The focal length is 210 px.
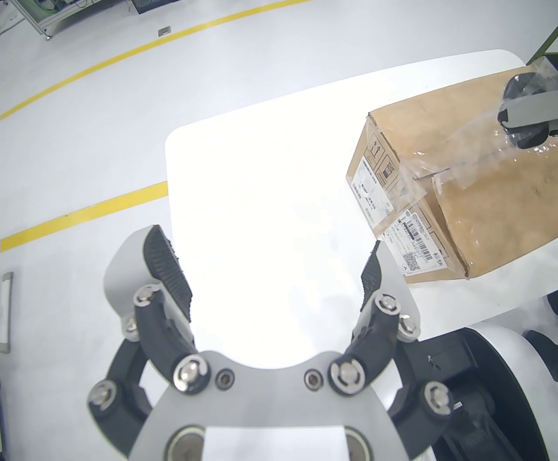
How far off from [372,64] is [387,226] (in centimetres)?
157.9

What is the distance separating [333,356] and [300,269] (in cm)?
33.3

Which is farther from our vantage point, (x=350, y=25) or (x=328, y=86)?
(x=350, y=25)

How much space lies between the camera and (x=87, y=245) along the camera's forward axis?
1.167 m

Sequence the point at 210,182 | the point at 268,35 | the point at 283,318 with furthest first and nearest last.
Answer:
the point at 268,35
the point at 210,182
the point at 283,318

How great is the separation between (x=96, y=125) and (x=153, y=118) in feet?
1.510

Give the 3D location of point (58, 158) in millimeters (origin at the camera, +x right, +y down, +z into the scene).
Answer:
(-1527, -540, 1381)

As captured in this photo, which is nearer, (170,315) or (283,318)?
(170,315)

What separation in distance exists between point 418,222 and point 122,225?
4.604ft

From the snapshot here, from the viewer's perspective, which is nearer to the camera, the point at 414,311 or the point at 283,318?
the point at 414,311

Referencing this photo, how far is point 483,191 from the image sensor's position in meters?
0.233

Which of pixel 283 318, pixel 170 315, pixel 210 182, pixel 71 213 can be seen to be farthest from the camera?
pixel 71 213

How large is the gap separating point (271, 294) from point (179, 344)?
1.076ft

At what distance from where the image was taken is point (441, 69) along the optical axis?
486 millimetres

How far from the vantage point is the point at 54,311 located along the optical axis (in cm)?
106.9

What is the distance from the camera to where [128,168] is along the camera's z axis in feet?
4.245

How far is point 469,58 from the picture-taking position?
0.489 meters

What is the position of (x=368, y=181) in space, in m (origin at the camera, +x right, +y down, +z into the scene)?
(0.168, -0.089, 0.356)

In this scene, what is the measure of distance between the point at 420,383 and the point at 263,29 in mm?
2243

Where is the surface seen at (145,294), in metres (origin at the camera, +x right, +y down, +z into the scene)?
(-0.051, 0.024, 0.082)

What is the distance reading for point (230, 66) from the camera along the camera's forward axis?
1465 millimetres

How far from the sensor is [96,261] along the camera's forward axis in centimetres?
113.3

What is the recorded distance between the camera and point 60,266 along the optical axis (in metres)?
1.146
